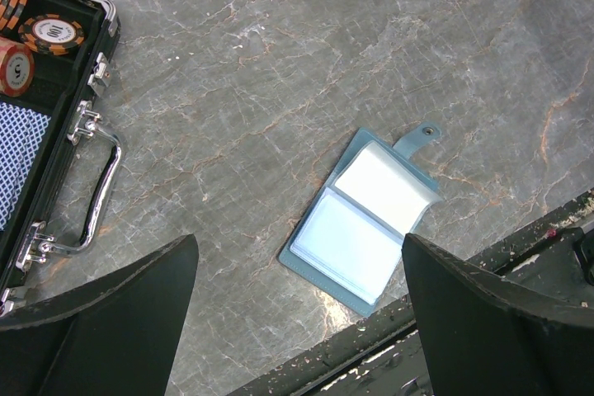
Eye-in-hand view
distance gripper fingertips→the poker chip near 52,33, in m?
0.271 m
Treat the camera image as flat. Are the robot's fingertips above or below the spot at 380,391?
above
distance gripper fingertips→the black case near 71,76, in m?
0.233 m
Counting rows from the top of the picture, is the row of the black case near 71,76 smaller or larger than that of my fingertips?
smaller
